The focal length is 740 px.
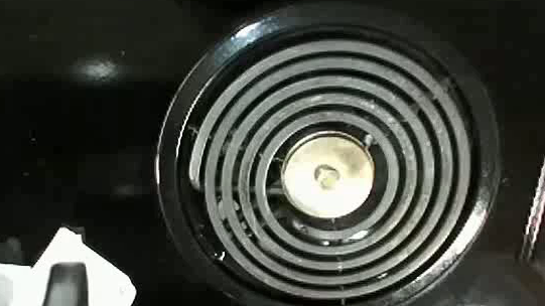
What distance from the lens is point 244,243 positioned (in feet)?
1.752

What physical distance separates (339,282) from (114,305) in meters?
0.172

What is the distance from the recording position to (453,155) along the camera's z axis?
529 millimetres

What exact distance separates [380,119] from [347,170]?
41mm

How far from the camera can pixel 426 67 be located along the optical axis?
512 millimetres

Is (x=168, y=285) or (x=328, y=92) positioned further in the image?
(x=168, y=285)

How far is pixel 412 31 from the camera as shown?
50.5 cm

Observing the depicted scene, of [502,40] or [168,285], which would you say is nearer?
[502,40]

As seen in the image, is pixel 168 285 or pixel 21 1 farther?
pixel 168 285

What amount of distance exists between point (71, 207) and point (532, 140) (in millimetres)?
323

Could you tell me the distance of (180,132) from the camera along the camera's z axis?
51.6cm

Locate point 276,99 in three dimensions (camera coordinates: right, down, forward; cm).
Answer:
(0.1, -3.6, 50.8)

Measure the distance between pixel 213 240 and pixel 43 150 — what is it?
0.140 m

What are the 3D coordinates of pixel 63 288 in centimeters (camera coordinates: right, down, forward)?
(-4.0, 2.6, 13.7)

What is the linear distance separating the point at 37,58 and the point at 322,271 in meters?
0.254

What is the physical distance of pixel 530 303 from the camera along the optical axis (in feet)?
0.488

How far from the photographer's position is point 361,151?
1.705ft

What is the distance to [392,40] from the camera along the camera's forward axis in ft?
1.670

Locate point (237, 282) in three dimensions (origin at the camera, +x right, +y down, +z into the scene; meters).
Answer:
(-0.027, 0.097, 0.549)

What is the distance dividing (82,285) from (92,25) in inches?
15.00

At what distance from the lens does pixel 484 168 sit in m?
0.534
